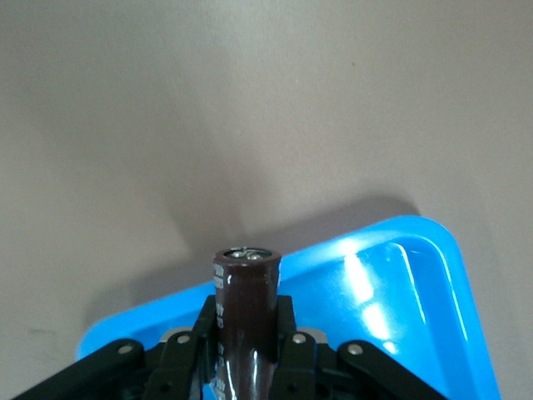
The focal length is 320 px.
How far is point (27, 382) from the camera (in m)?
0.246
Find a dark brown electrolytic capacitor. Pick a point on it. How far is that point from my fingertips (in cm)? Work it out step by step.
Where the fingertips would meet: pixel (248, 325), depth ≈ 16.4 cm
Dark brown electrolytic capacitor: pixel (246, 271), depth ≈ 13.0 cm
Ahead = object depth − fingertip depth = 13.0 − 16.4 = -3.4 cm
Right of the fingertips ≈ 0.1 cm
Down from the fingertips ≈ -3.5 cm
Distance = √(ahead² + right² + down²) = √((-3.4)² + 0.1² + (-3.5)²) = 4.9 cm
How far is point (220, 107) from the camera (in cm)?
21.9
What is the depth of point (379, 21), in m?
0.213
